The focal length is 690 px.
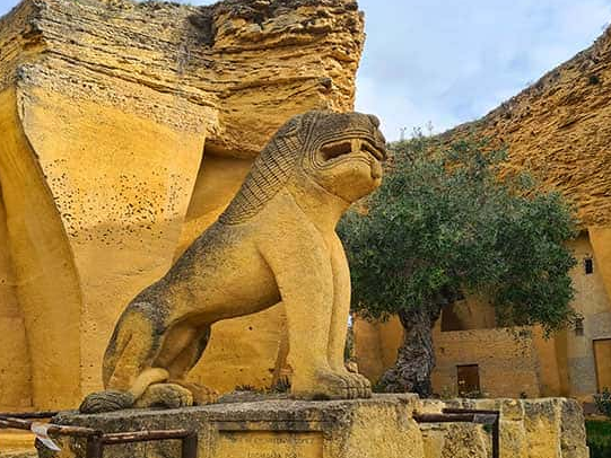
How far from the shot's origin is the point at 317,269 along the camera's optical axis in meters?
3.96

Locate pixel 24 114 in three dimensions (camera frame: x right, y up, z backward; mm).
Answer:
(-3211, 1314, -8155)

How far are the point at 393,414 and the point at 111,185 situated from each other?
610 cm

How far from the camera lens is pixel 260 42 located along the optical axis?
9955 millimetres

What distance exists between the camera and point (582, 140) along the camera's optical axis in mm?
16199

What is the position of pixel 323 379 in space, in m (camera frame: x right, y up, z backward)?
(0.10, -0.81, -3.73)

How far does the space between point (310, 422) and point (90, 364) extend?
546cm

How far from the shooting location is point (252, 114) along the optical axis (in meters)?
9.84

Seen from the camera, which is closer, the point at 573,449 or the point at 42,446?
the point at 42,446

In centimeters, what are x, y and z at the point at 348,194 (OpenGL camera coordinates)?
(26, 21, -416)

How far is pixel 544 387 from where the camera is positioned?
17.1 meters

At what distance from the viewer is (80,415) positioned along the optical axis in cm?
387

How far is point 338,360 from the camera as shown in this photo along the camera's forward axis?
3.98 meters

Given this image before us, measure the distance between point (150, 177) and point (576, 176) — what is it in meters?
11.3

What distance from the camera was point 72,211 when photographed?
27.0 feet

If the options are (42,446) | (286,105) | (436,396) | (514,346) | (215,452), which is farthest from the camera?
(514,346)

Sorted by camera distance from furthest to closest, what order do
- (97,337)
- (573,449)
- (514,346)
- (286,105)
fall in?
(514,346) → (286,105) → (97,337) → (573,449)

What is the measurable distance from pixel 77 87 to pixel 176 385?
216 inches

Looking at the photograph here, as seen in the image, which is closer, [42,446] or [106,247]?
[42,446]

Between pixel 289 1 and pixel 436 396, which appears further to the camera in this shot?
pixel 436 396

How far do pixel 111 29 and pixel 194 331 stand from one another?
19.5 ft

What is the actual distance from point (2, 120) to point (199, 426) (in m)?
6.58

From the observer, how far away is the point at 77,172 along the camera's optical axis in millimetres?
8373
